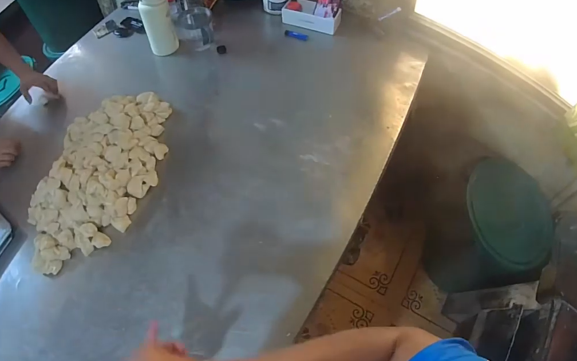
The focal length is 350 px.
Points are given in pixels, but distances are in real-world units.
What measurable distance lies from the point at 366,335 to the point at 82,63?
4.068ft

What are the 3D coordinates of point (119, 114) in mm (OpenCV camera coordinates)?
(-415, -174, 800)

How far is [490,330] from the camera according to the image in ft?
3.328

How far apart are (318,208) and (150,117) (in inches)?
19.21

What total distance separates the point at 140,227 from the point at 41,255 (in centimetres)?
25.5

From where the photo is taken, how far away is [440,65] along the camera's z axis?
47.42 inches

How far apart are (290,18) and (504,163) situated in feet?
3.155

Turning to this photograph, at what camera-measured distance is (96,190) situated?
714 millimetres

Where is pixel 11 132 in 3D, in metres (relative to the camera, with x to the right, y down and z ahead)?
(-0.847, -0.178, 0.841)

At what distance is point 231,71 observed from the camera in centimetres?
103.0

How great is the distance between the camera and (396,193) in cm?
150.8

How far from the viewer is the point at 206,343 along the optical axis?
633 millimetres

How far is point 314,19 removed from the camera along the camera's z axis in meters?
1.128

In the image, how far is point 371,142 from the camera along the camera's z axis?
0.931 metres

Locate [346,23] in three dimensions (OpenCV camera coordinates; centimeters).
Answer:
(21.8, -55.1, 114.7)

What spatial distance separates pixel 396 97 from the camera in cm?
99.8

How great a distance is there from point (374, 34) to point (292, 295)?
36.64 inches

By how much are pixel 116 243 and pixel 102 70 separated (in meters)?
0.674
